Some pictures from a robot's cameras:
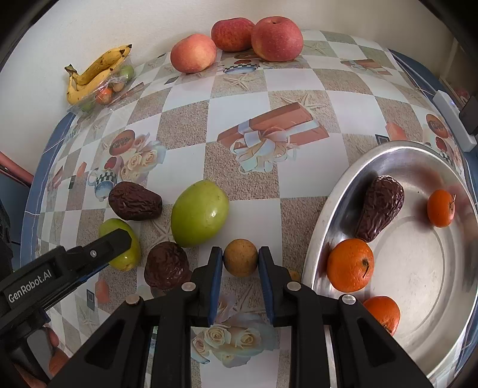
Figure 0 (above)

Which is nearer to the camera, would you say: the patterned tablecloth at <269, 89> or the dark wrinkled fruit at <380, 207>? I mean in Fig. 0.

The dark wrinkled fruit.

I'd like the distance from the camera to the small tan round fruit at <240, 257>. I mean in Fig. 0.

About 11.2 cm.

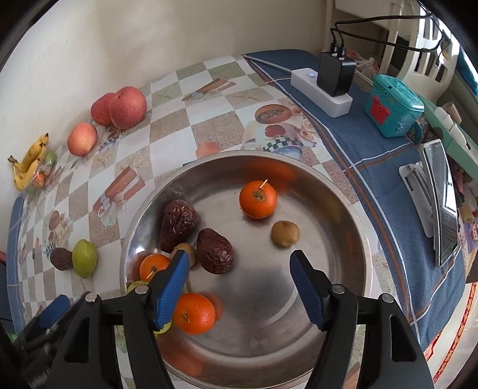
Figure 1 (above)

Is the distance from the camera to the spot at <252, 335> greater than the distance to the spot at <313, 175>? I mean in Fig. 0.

No.

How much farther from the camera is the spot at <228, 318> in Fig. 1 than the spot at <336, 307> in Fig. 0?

8.3 cm.

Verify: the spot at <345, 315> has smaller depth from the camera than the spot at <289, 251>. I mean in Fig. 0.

Yes.

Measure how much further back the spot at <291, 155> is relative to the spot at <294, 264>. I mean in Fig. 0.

About 2.3 cm.

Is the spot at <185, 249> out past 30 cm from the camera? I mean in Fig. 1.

No.

